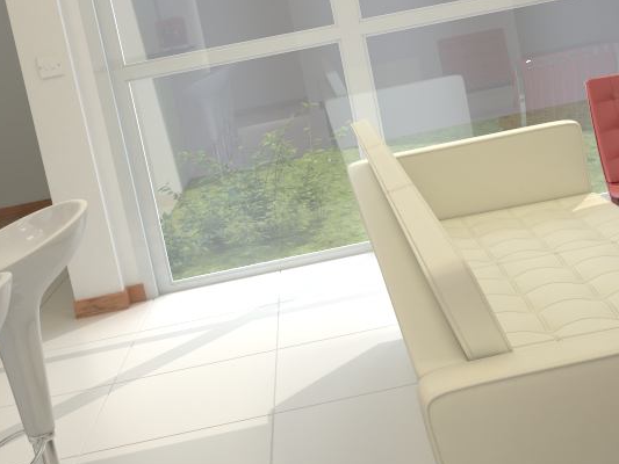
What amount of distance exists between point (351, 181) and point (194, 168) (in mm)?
1983

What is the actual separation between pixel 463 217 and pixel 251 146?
71.0 inches

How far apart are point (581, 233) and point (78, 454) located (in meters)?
1.95

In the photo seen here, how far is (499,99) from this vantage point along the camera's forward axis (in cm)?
561

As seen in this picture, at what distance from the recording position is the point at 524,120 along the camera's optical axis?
222 inches

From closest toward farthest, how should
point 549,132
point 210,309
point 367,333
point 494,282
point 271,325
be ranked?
point 494,282, point 549,132, point 367,333, point 271,325, point 210,309

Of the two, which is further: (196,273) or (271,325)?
(196,273)

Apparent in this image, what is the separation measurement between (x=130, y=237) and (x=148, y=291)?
0.32 meters

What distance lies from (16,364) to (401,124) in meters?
3.31

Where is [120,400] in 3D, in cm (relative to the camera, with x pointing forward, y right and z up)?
(427, -75, -67)

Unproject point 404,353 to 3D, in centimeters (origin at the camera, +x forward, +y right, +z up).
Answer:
(410, 38, -47)

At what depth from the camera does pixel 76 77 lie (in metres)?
5.43

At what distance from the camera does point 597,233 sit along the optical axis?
11.7ft

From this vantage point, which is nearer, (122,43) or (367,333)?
(367,333)

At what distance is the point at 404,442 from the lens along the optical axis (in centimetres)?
333

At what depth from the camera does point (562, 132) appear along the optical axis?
13.5 ft

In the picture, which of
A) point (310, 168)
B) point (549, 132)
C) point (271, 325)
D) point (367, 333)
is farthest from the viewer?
point (310, 168)

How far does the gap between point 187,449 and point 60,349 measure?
1709 millimetres

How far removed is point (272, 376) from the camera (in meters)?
4.17

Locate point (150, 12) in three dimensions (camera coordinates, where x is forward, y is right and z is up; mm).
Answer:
(5478, -853, 1177)

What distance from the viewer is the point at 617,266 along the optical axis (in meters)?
3.16

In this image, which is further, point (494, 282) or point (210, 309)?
point (210, 309)

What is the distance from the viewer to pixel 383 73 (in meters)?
5.57
